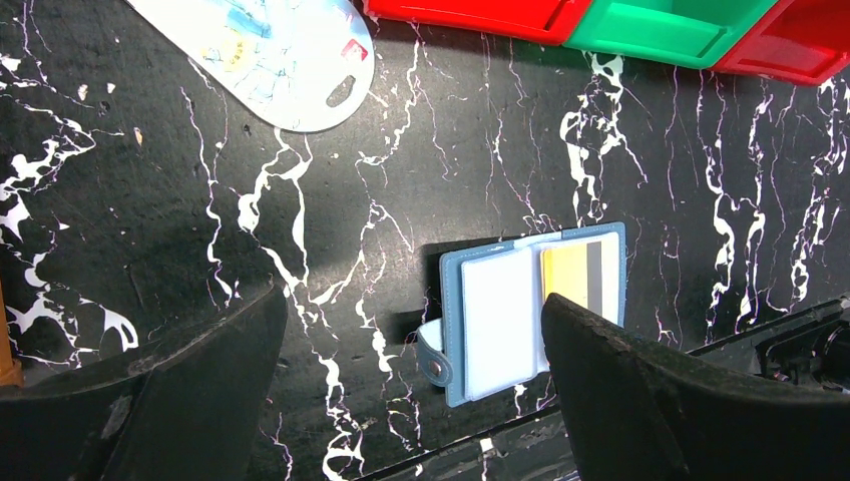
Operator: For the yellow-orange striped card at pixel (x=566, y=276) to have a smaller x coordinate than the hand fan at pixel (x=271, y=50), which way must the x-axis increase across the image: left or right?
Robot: left
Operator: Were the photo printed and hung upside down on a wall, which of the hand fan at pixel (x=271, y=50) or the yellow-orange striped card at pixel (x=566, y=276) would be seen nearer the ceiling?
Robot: the yellow-orange striped card
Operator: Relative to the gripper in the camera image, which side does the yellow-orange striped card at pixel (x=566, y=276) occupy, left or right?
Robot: right
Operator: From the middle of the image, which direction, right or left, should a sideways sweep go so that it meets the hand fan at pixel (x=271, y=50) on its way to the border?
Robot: left
